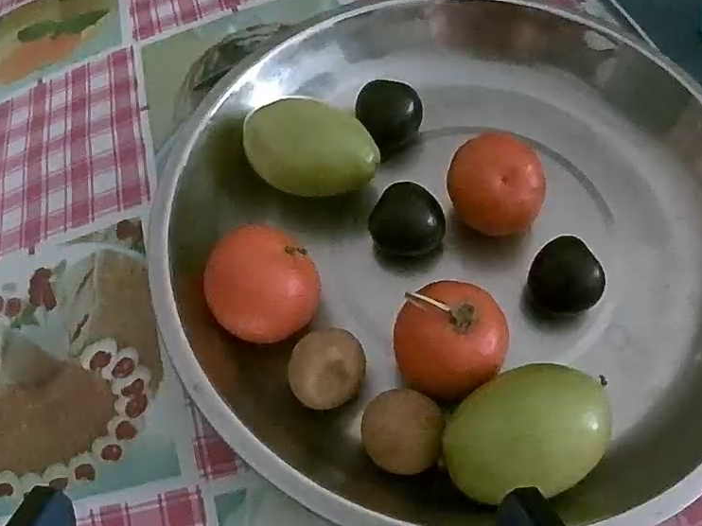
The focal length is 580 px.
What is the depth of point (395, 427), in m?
0.17
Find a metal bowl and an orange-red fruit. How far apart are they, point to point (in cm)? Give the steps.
Metal bowl: at (654, 179), depth ~ 20.1 cm
Orange-red fruit: at (260, 272), depth ~ 18.6 cm
Difference in the image plane ~ 17.0 cm
Depth difference = 20.1 - 18.6 = 1.5 cm
Straight-line distance = sqrt(difference in the image plane**2 + depth difference**2) = sqrt(17.0**2 + 1.5**2) = 17.1 cm
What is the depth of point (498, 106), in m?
0.23
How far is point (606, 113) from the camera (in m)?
0.21
